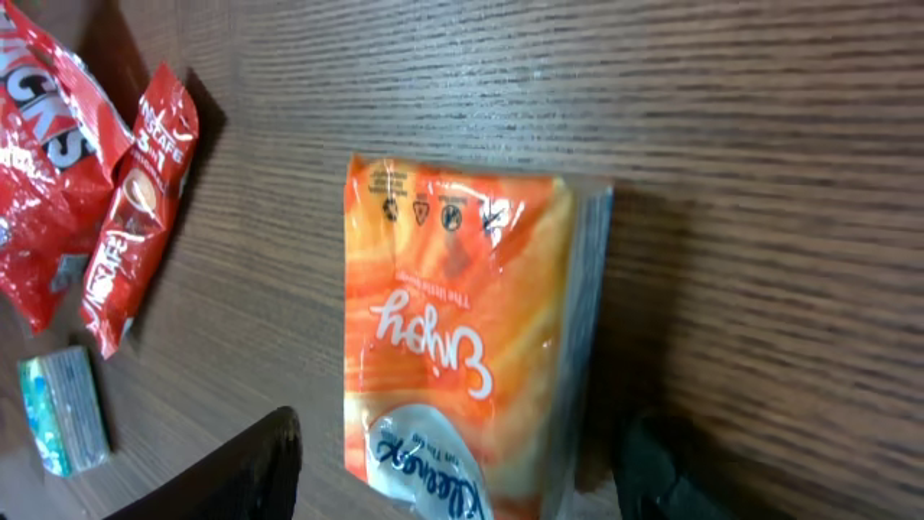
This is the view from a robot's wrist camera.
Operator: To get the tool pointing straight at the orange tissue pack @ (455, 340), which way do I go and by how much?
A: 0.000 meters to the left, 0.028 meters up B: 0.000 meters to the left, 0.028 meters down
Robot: A: 0.000 meters to the left, 0.028 meters up
